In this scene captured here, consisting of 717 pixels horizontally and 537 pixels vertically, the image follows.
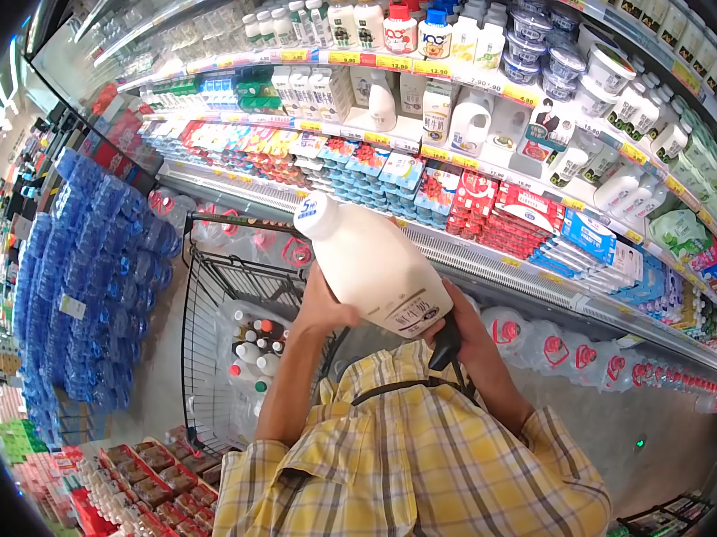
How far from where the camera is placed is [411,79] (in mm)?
674

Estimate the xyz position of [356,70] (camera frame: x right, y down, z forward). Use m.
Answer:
(-0.016, -0.628, 0.712)

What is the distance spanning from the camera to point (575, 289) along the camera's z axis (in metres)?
0.970

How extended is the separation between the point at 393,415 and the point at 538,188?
0.797 meters

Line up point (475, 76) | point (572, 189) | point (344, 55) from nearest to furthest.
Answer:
point (475, 76) → point (344, 55) → point (572, 189)

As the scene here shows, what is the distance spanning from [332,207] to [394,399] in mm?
310

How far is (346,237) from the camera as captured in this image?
25.9 cm

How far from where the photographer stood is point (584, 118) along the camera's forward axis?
396 mm

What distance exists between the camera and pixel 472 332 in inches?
14.02

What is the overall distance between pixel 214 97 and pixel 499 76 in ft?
3.542

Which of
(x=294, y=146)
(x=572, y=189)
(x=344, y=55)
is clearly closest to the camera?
(x=344, y=55)

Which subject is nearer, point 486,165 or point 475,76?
point 475,76

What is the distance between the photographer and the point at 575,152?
0.527 metres

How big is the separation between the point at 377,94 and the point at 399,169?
26.5cm

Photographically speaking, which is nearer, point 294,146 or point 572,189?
point 572,189

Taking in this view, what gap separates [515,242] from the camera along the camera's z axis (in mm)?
916

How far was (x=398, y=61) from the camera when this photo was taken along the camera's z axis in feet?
1.683

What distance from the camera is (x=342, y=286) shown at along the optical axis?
0.271m

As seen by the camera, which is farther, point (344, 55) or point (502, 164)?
point (502, 164)

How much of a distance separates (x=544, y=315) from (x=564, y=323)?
0.384ft

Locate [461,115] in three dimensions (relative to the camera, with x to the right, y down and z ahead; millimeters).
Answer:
(276, -420, 629)

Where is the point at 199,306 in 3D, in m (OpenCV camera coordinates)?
(-0.540, 0.132, 0.816)

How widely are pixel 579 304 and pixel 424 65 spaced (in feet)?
4.038
